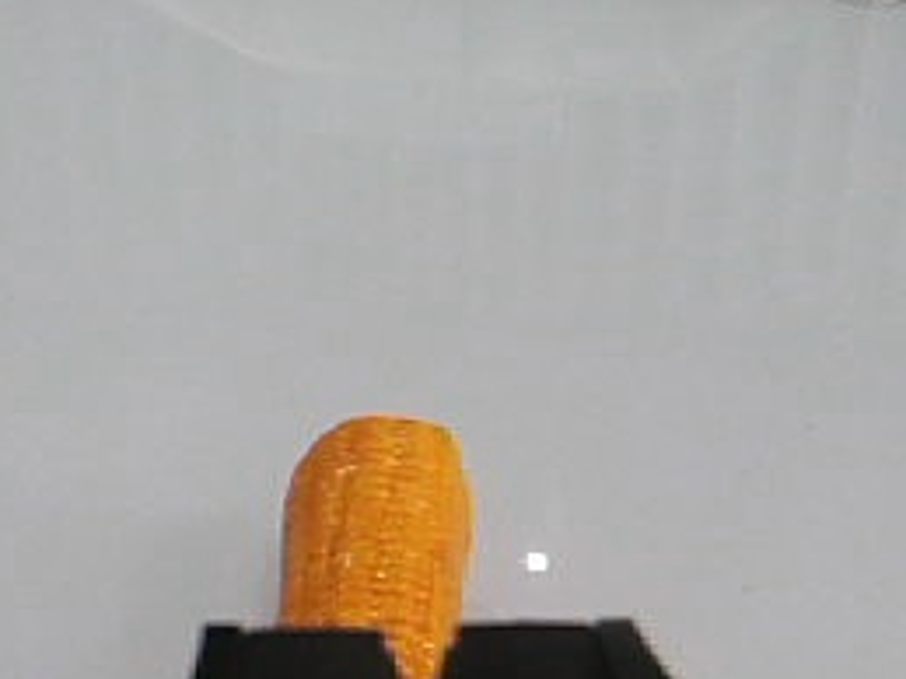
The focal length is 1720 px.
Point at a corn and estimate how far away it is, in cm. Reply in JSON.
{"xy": [376, 526], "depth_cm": 37.1}
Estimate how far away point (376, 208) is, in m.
0.63
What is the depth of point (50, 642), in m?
0.41
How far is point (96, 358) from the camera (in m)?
0.53
